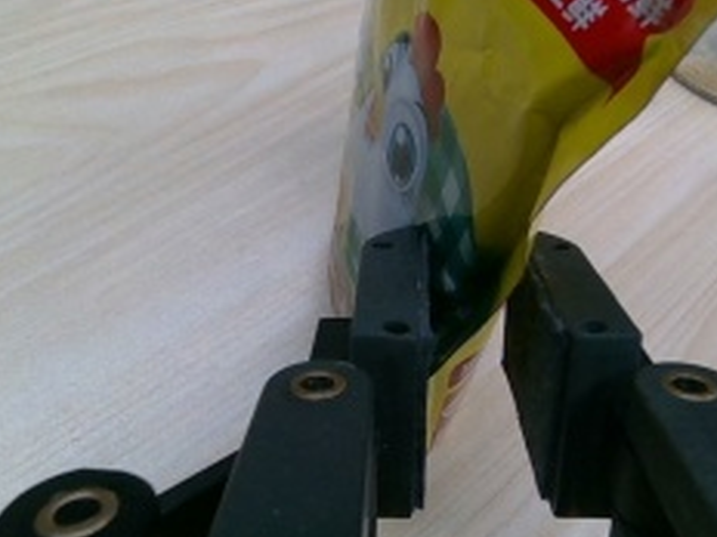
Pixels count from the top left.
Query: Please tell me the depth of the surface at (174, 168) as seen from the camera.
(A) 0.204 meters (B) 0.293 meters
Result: A
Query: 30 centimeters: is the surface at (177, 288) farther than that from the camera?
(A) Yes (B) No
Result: B
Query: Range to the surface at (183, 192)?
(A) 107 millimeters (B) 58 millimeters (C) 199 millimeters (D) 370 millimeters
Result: C
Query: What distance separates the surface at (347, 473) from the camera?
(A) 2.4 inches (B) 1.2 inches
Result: A
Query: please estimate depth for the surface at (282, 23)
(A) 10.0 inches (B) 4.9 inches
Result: A
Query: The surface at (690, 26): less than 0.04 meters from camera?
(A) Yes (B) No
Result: B
